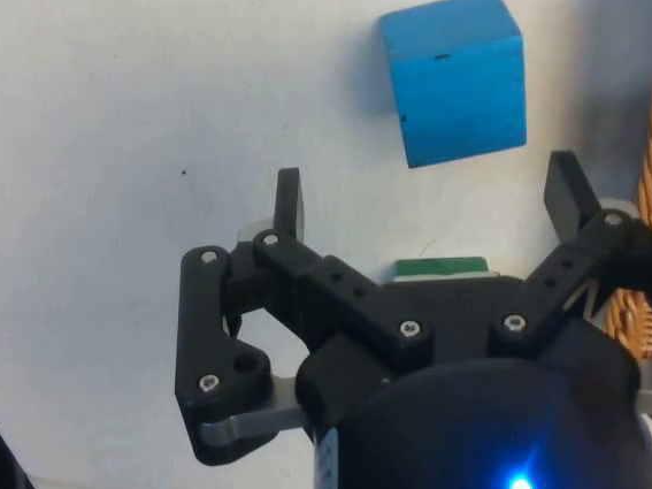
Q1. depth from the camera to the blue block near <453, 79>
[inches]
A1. 10.8 inches

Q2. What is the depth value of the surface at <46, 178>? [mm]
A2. 362 millimeters

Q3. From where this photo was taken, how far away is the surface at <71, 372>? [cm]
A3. 45.9 centimeters

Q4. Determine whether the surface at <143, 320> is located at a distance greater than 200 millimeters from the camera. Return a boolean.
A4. True

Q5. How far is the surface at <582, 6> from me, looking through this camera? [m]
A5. 0.307 meters

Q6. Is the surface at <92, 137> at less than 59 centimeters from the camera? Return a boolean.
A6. True

